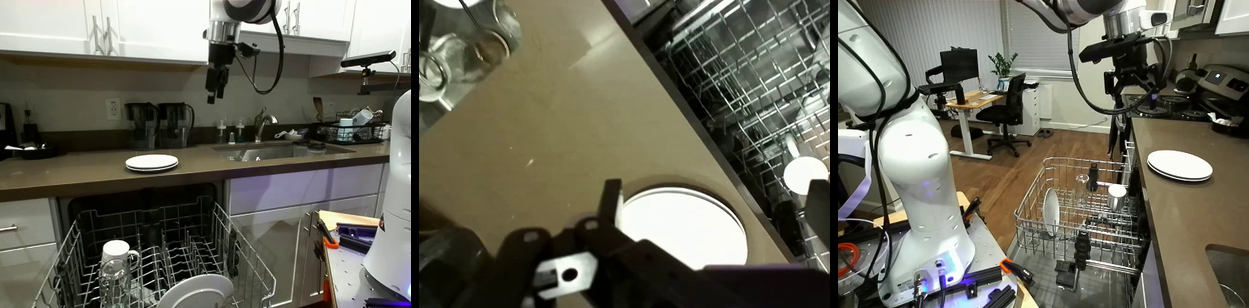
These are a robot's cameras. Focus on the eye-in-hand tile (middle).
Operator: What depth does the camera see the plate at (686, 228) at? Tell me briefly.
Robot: The depth is 48 centimetres.
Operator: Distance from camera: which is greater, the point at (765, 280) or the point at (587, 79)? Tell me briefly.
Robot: Probably the point at (587, 79).
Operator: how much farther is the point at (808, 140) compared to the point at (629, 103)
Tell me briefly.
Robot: Depth difference is 31 centimetres.
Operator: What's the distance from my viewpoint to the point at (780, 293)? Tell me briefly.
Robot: Maybe 8 centimetres.
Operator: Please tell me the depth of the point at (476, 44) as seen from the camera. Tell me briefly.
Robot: Around 65 centimetres.
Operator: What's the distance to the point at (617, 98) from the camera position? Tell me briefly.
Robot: Maybe 43 centimetres.
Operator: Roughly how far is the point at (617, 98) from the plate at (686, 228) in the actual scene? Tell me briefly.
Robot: Estimated: 21 centimetres.
